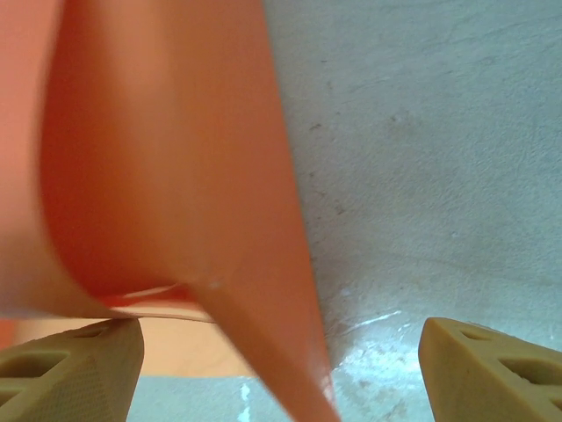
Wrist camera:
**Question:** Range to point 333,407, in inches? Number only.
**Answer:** 5.4

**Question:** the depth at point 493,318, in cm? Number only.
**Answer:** 11.4

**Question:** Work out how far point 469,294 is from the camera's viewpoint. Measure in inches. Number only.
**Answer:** 4.6

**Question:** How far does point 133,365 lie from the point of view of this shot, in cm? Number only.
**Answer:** 9.1

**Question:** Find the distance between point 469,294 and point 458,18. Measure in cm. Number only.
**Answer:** 8.9

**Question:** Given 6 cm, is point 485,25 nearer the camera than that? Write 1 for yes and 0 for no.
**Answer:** 0

